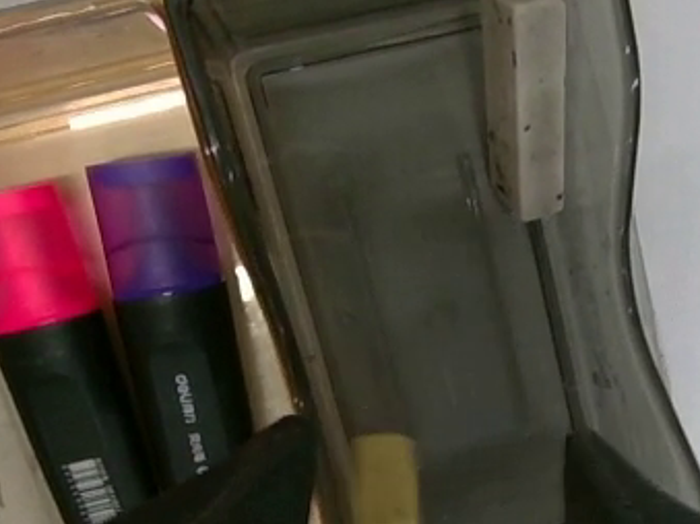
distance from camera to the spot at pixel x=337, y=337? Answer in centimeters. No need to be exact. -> 22 centimeters
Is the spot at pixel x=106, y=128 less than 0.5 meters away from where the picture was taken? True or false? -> True
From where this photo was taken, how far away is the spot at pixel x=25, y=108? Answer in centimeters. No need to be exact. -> 21 centimeters
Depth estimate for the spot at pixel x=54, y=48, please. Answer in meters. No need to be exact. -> 0.17 meters
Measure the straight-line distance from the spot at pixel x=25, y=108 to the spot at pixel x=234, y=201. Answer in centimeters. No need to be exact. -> 8 centimeters
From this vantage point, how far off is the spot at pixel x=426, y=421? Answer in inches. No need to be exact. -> 9 inches
